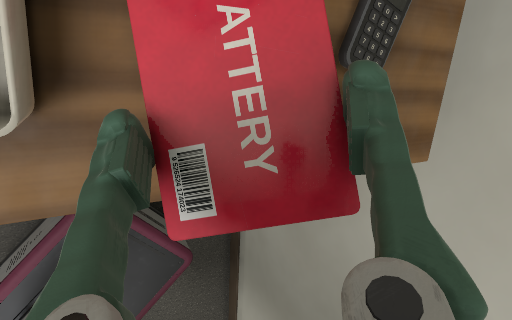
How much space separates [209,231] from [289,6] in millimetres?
106

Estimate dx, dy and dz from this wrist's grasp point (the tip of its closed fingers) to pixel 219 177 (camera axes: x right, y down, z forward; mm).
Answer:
(-10, 28, 2)

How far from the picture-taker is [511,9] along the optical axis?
13.83 inches

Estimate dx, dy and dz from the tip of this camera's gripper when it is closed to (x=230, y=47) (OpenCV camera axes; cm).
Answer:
(-0.5, -3.0, 0.1)

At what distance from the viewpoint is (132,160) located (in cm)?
11.3

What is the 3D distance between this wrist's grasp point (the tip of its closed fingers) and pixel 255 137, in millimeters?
12

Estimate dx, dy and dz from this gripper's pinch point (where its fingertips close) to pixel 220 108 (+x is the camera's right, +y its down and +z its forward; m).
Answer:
(-0.010, -0.003, 0.002)

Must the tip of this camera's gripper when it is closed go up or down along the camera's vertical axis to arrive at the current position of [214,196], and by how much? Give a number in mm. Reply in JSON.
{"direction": "down", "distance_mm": 36}

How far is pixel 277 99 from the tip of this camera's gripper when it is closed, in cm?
1.7

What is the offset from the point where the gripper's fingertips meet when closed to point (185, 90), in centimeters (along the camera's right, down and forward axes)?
(-2.6, -1.2, 0.4)

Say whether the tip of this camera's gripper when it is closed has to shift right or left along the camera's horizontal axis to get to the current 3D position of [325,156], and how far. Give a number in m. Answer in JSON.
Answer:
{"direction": "right", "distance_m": 0.037}

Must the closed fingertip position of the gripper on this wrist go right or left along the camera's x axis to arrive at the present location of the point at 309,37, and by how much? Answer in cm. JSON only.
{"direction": "right", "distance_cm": 3.0}

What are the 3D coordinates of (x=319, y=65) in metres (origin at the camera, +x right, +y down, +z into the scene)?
(0.027, -0.041, 0.131)

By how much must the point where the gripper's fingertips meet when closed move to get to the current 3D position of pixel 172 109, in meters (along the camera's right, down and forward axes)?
(-0.032, -0.003, 0.004)

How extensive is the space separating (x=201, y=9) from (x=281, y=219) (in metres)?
0.10

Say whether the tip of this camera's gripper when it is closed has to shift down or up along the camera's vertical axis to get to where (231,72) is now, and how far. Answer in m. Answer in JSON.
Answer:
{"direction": "up", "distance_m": 0.019}

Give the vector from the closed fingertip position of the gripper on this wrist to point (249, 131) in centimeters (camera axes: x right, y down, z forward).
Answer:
(0.3, 0.7, 0.0)

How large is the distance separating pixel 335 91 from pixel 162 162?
0.08 metres

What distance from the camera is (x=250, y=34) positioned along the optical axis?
134 millimetres

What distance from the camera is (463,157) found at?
415mm
